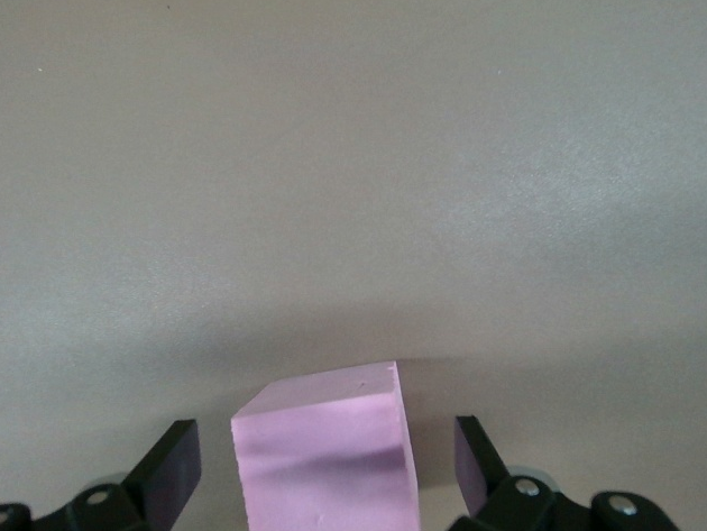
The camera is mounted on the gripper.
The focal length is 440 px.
<question>Relative to the camera, is point (228, 436) nearer than the pale pink block at (328, 455)?
1) No 2) Yes</question>
<answer>1</answer>
<question>Please report the distance between the lens and point (492, 121).
1) 8.2 inches 2) 5.2 inches 3) 19.8 inches 4) 12.7 inches</question>
<answer>1</answer>
<question>Give me the range from the camera to point (376, 119).
1) 3.9 inches 2) 8.4 inches</question>
<answer>2</answer>
<question>I want to know how far point (89, 414) is from the camera.
1) 9.0 inches 2) 19.7 inches</question>
<answer>1</answer>
<question>What's the camera's distance to point (354, 44)?
1) 8.5 inches 2) 5.3 inches</question>
<answer>1</answer>
<question>Measure the pale pink block at (328, 455) to point (89, 414), straight line.
1) 6.1 inches 2) 13.1 inches 3) 28.0 inches</question>
<answer>1</answer>
<question>Report the depth value at point (285, 139).
1) 2.0 inches 2) 8.6 inches 3) 4.2 inches</question>
<answer>2</answer>
